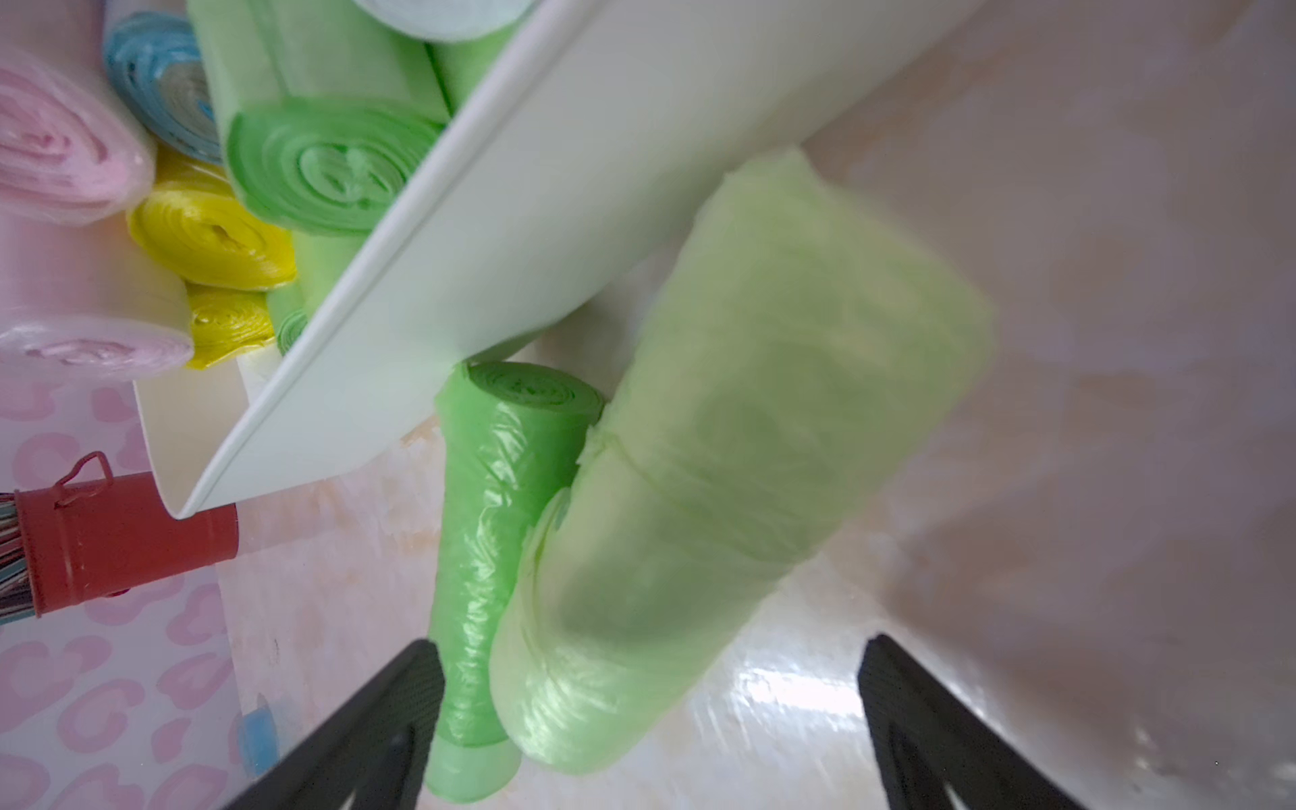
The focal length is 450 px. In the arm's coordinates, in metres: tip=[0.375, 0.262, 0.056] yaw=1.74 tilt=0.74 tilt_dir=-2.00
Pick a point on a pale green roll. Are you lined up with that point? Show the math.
Pale green roll: pixel (735, 448)
Going straight down, the gripper lands at: (644, 665)
Error right in the image ≈ 0.022 m
Error up in the image ≈ 0.046 m
Image right, in the arm's axes = (cos(yaw), sin(yaw)) = (cos(1.74), sin(1.74)) = (-0.168, 0.986)
Image up, in the arm's axes = (-sin(yaw), cos(yaw)) = (-0.986, -0.168)
Move = error right * image right + error up * image up = 0.022 * (-0.168, 0.986) + 0.046 * (-0.986, -0.168) = (-0.049, 0.014) m
Goal = tip + move = (0.375, 0.262) + (-0.049, 0.014) = (0.326, 0.276) m
Length of the move = sqrt((-0.049)^2 + 0.014^2) = 0.051 m
Lined up (within 0.02 m)? 0.051 >= 0.02, so no
